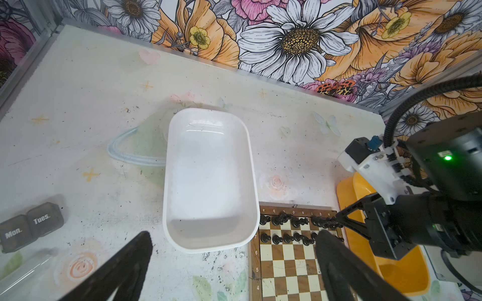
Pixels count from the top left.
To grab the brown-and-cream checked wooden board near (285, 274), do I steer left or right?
Right

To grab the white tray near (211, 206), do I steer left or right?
Left

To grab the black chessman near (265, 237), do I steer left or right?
Right

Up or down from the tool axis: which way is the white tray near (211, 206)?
Down

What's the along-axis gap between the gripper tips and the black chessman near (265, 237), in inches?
Approx. 6.3 inches

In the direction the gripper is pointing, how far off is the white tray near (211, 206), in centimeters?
Approx. 19.5 centimeters

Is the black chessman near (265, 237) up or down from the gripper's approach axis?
Down

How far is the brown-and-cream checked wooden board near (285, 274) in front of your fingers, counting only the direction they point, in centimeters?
Approx. 12.4 centimeters

